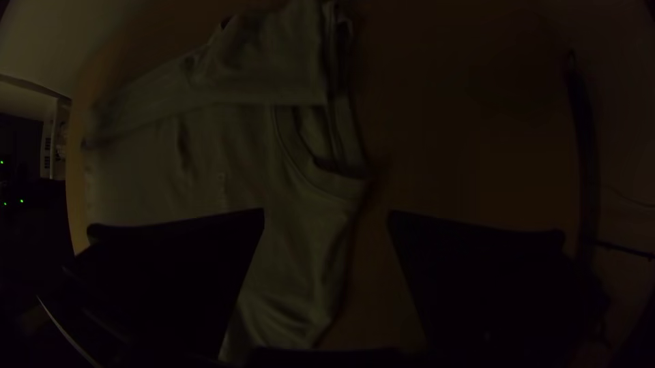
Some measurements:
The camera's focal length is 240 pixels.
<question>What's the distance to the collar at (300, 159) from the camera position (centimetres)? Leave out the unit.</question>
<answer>23.6</answer>
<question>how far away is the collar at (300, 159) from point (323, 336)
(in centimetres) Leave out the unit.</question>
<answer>21.1</answer>
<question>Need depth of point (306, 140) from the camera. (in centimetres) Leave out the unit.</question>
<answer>23.6</answer>
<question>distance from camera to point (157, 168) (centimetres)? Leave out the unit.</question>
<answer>27.7</answer>
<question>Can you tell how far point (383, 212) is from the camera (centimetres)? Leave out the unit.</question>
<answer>21.8</answer>
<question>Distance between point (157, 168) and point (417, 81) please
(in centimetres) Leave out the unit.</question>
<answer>35.8</answer>
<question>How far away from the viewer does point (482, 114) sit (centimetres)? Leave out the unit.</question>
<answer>20.7</answer>
